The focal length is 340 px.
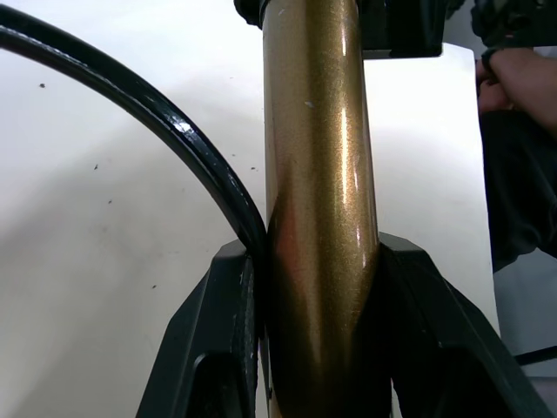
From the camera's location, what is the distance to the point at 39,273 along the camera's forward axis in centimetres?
14.2

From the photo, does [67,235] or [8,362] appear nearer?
[8,362]

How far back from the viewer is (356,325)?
7.1cm

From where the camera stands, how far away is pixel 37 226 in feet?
0.526

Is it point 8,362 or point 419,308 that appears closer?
point 419,308

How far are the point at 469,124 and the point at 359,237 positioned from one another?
28.2cm

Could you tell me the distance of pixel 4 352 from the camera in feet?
0.391

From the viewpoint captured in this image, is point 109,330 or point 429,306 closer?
point 429,306

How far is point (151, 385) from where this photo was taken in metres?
0.055

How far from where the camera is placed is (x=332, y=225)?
75 mm

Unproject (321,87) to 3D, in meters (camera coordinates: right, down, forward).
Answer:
(0.010, -0.030, 0.083)

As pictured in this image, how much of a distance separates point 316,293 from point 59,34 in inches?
2.97

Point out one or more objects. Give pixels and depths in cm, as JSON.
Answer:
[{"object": "bronze tube", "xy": [318, 174], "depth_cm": 7.8}]

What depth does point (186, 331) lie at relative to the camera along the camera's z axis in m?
0.062

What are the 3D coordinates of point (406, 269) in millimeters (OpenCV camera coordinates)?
(26, 12, 69)

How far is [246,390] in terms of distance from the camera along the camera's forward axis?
0.196 feet

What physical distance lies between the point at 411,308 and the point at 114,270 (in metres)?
0.129
